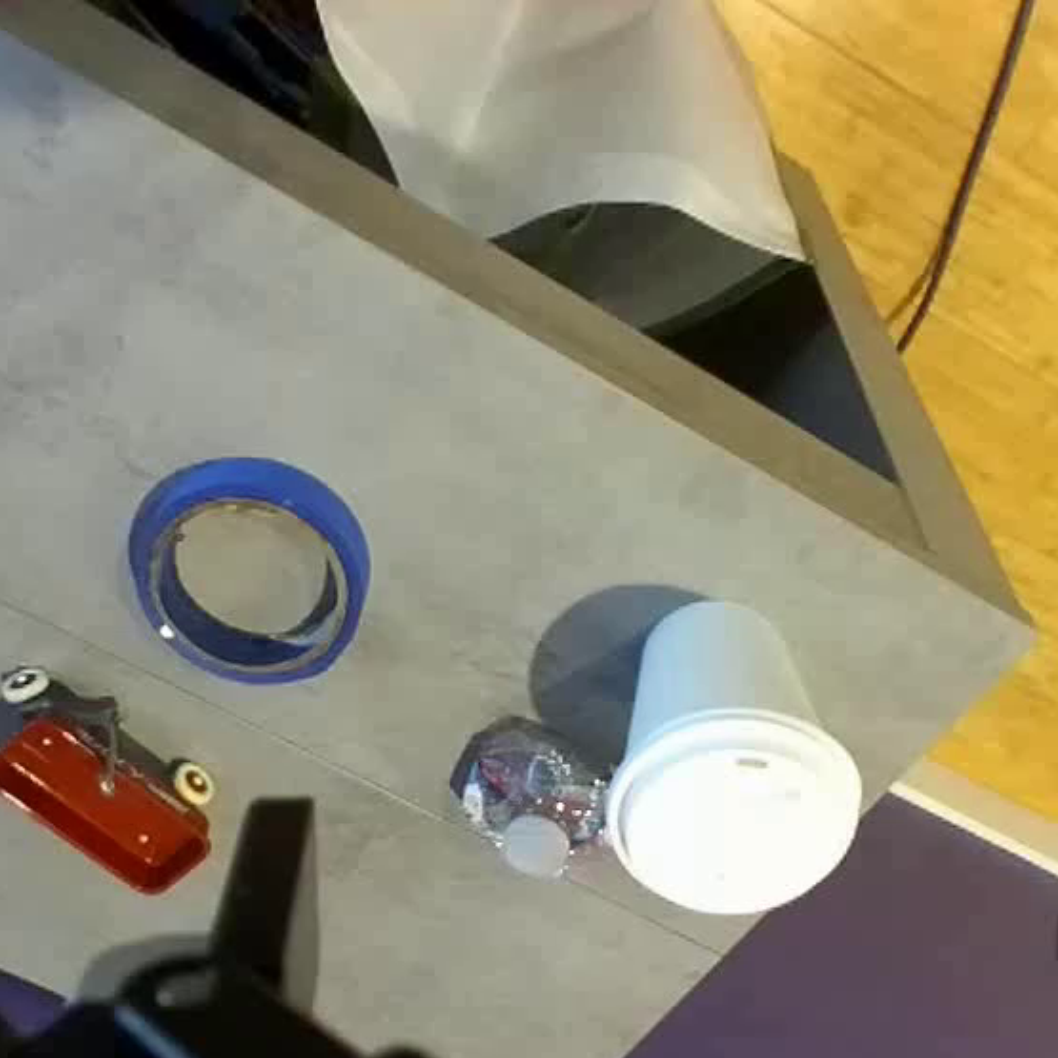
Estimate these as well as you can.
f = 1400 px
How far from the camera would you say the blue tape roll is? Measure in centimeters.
60.4 centimetres

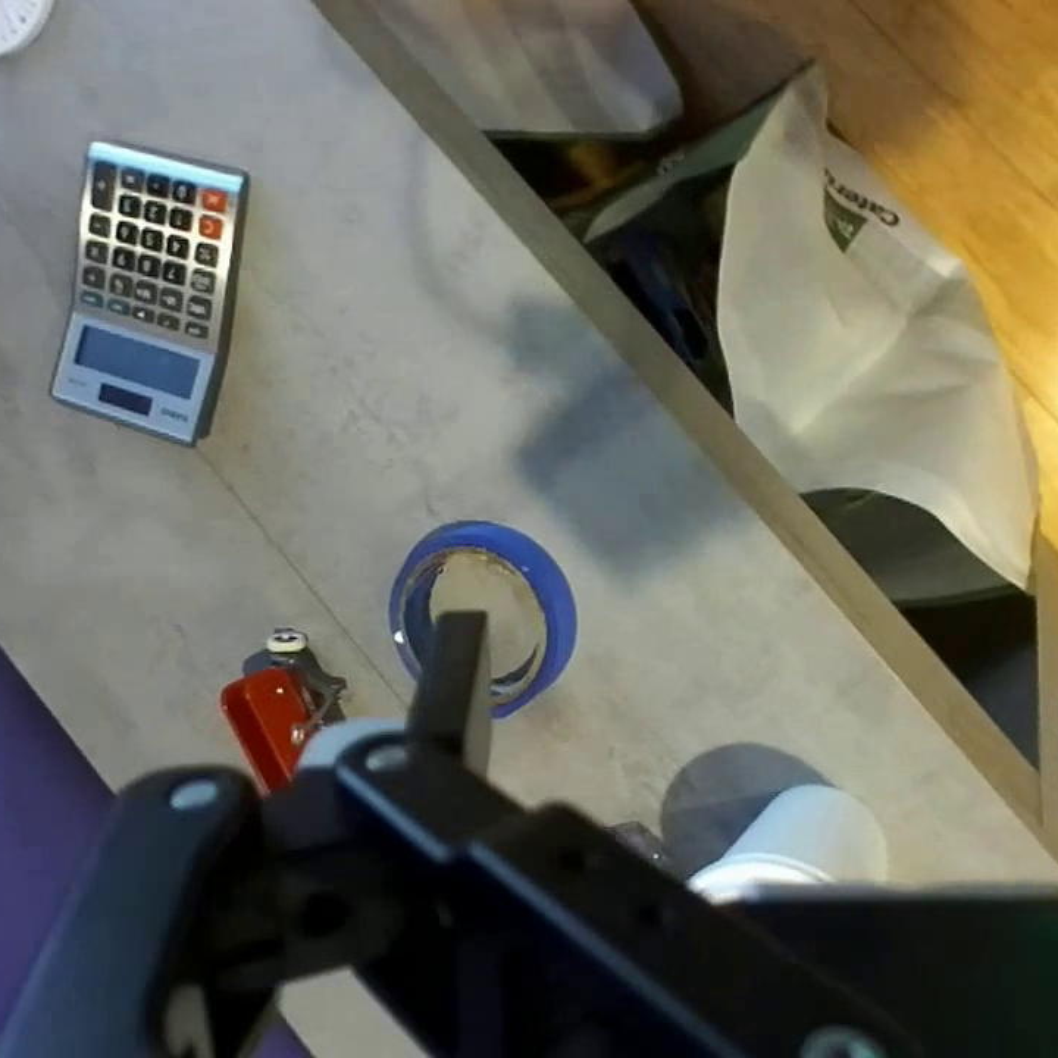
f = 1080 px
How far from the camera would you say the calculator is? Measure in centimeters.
56.7 centimetres

